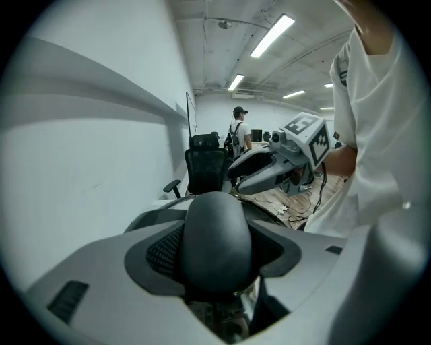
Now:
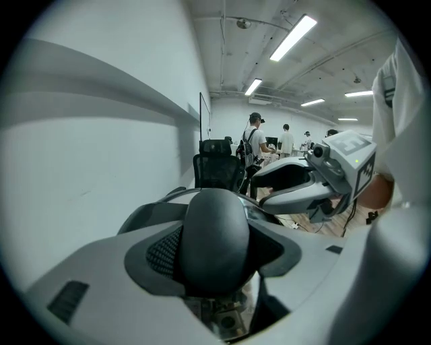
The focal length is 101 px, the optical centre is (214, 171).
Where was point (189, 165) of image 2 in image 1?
[181, 160]
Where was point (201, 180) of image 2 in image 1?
[194, 172]
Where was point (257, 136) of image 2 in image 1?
[243, 129]
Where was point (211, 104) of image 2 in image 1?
[196, 101]
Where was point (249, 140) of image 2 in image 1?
[236, 133]
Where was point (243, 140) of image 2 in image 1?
[230, 133]
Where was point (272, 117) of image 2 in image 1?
[256, 110]
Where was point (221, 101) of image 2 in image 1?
[205, 97]
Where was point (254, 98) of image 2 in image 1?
[237, 92]
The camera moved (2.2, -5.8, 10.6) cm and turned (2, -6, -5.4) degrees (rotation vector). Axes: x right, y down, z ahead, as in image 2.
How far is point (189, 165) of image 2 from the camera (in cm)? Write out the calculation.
In image 1: (181, 160)
Lens distortion: small
With the camera's turn undone = (181, 160) rotated by (-2, 6, 5.4) degrees = (193, 161)
Shift in x = 193 - 189 = 4 px, too small to triangulate
Depth by eye ≈ 172.6 cm
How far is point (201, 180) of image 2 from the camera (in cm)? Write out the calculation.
In image 1: (194, 172)
Lens distortion: small
With the camera's turn undone = (194, 172) rotated by (-2, 6, 5.4) degrees = (205, 174)
Shift in y = 174 - 180 = -6 px, too small to triangulate
Depth by eye ≈ 112.3 cm
